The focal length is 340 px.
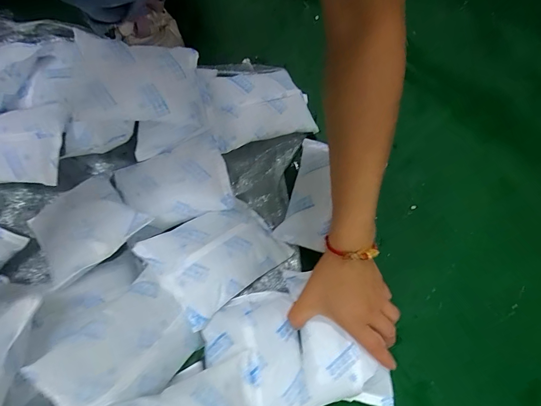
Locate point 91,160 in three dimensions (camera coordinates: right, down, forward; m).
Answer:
(-0.259, -0.061, 0.491)

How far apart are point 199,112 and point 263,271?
230 millimetres

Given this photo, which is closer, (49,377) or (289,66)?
(49,377)

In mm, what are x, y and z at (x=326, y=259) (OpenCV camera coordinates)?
(57, 58, 349)

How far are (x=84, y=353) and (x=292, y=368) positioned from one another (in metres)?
0.207

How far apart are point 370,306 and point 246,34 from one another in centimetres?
49.1

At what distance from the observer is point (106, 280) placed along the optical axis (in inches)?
15.37

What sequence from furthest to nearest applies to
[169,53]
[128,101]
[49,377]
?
[169,53], [128,101], [49,377]

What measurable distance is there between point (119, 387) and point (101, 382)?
0.017 m

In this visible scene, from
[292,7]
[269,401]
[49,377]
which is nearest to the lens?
[49,377]

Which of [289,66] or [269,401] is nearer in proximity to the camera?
[269,401]

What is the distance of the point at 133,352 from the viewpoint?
325mm

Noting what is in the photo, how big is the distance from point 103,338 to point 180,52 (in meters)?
0.366

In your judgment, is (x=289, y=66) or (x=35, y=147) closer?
(x=35, y=147)

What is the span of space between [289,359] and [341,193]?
0.629ft

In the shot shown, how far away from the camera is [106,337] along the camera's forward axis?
1.037 feet

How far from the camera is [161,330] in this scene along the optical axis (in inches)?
13.74

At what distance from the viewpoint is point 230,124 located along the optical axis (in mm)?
458

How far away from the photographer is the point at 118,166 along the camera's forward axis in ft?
1.600

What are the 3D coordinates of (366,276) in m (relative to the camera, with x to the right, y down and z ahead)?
(0.100, 0.077, 0.353)

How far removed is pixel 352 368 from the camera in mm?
360

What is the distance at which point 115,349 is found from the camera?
31.7cm

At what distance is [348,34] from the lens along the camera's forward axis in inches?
11.65
